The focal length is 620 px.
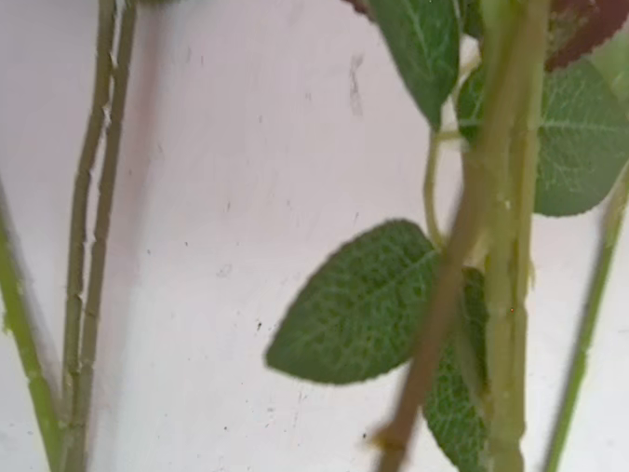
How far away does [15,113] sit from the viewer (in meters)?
0.247

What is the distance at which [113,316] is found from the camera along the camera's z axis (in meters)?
0.232

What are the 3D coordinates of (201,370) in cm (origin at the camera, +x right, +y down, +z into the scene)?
(-3.5, 4.4, 22.7)

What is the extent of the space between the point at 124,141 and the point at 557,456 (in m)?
0.186

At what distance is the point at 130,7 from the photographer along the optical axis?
0.248m

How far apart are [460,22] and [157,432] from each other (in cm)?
17.3

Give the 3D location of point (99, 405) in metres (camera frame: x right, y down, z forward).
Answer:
(-0.066, 0.053, 0.227)

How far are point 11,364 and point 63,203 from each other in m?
0.051

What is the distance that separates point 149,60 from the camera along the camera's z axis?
0.250 metres

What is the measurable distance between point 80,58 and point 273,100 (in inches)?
2.53

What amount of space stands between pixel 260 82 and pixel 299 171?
0.112ft

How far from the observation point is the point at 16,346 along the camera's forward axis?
230 mm

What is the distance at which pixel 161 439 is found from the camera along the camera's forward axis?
22.4cm

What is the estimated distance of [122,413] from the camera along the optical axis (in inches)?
8.90

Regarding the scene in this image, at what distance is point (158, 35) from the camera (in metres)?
0.251

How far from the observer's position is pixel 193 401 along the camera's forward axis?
0.740 feet

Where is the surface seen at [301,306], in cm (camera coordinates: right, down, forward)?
(-0.1, 1.1, 11.0)
